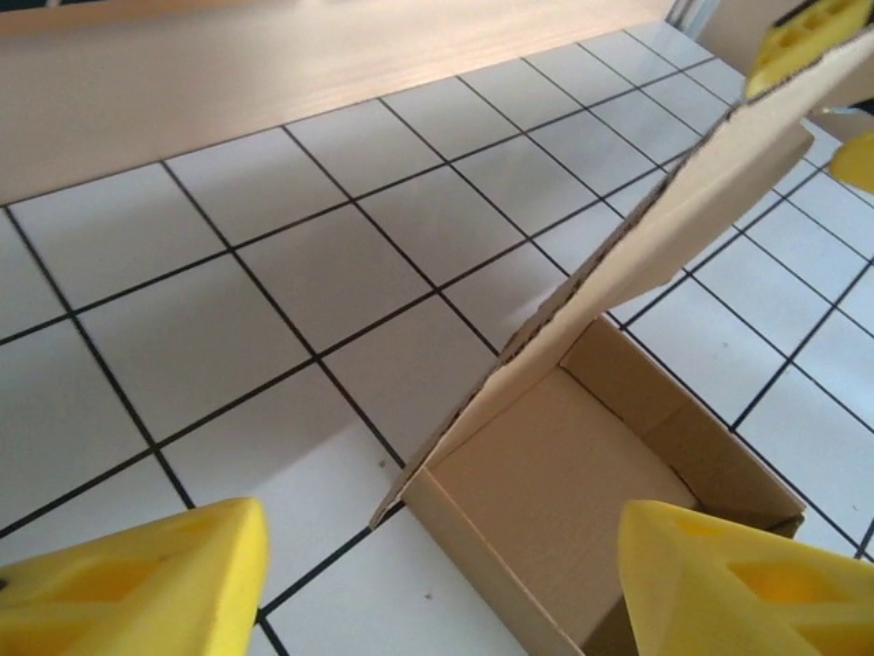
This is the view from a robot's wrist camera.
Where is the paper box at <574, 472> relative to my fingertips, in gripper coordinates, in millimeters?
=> 81 to the right; 147 down; 184 forward
